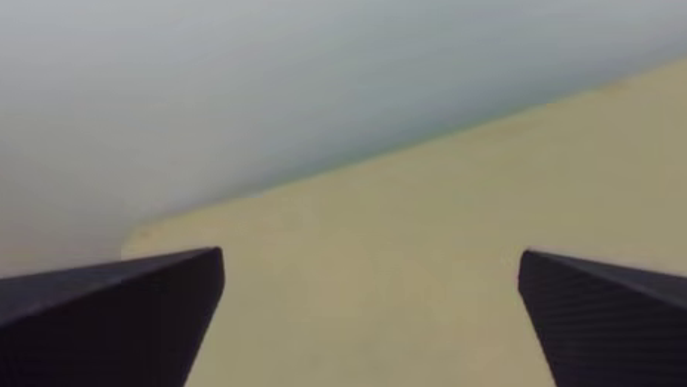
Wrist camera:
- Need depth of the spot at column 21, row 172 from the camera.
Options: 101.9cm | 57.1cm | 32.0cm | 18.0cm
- 57.1cm
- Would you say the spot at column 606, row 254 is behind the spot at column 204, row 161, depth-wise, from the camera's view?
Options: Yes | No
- No
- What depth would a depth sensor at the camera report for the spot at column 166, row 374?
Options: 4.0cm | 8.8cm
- 8.8cm
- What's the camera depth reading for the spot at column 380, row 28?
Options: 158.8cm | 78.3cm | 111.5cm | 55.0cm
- 55.0cm
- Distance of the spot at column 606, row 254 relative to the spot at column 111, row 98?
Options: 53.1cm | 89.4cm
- 53.1cm
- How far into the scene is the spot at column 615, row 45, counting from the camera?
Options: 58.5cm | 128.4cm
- 58.5cm
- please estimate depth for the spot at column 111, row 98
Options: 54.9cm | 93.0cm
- 54.9cm
